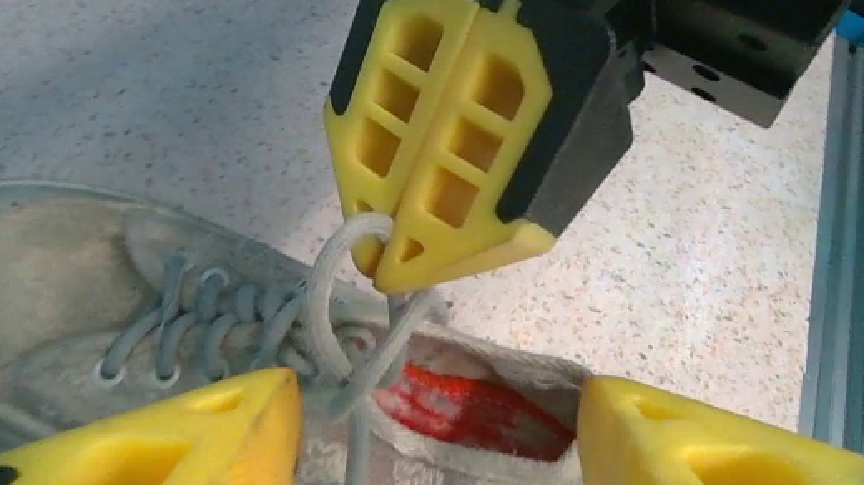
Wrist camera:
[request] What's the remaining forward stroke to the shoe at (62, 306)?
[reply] approx. 9.7 cm
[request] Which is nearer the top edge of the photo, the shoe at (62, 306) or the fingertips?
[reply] the shoe at (62, 306)
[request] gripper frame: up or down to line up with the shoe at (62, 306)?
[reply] down
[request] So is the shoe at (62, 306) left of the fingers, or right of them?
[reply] left
